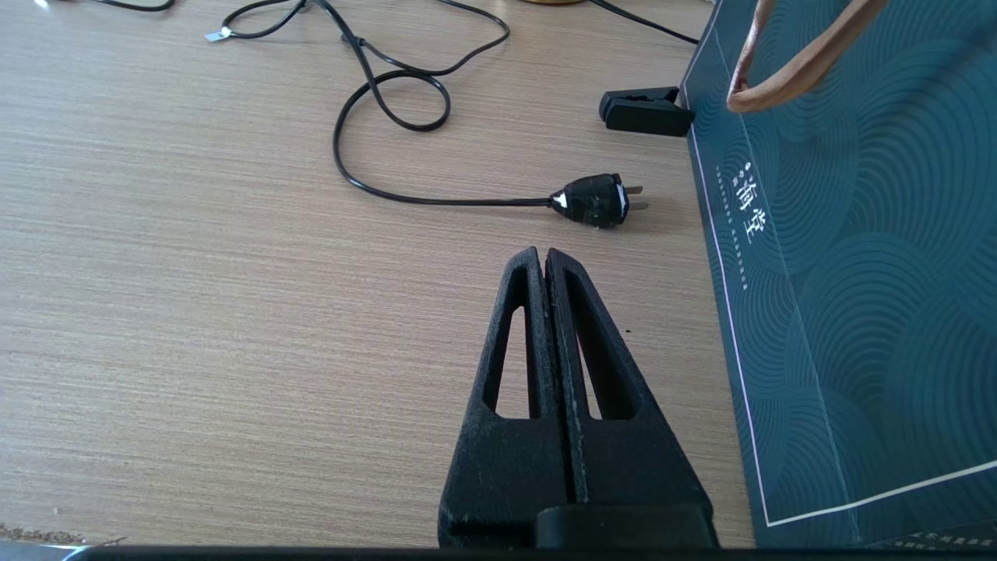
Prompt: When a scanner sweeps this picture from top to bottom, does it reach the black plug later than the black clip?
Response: Yes.

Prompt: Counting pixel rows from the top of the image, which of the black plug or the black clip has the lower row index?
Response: The black clip.

